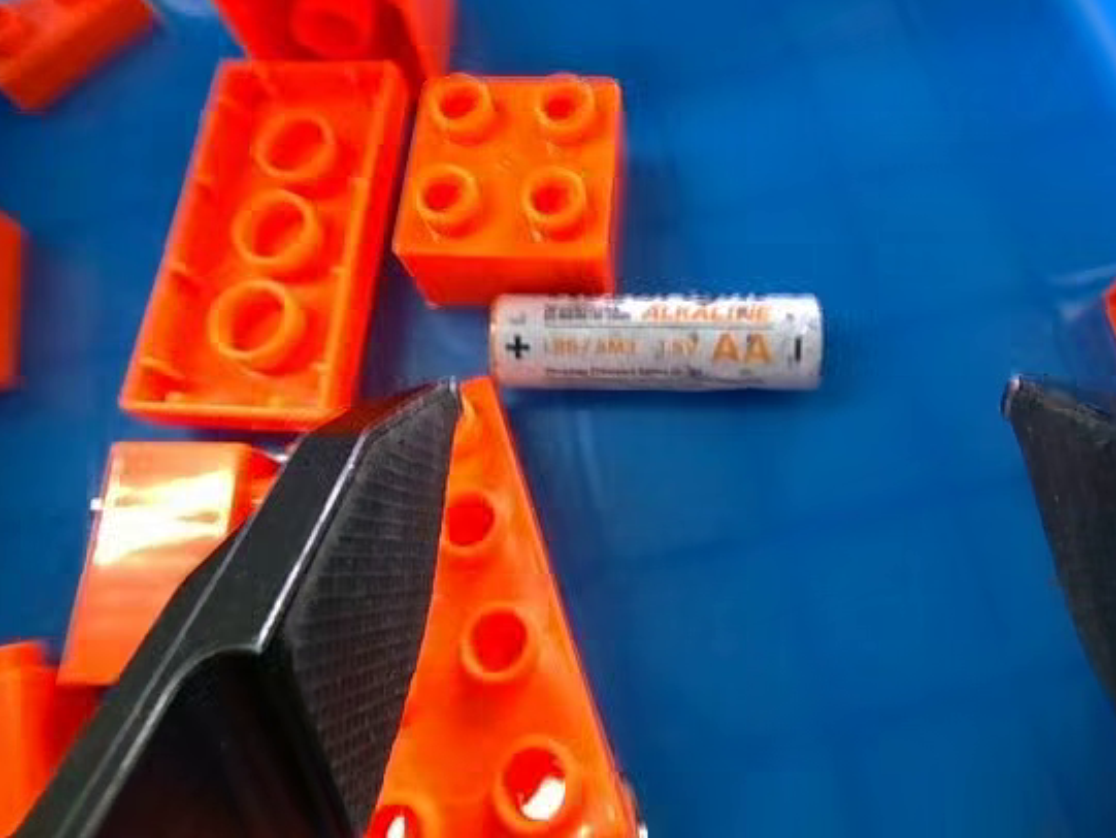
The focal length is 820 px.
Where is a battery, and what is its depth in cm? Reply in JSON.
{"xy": [657, 343], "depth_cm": 12.0}
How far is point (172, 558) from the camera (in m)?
0.103
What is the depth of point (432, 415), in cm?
8.9
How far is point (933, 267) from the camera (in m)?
0.133
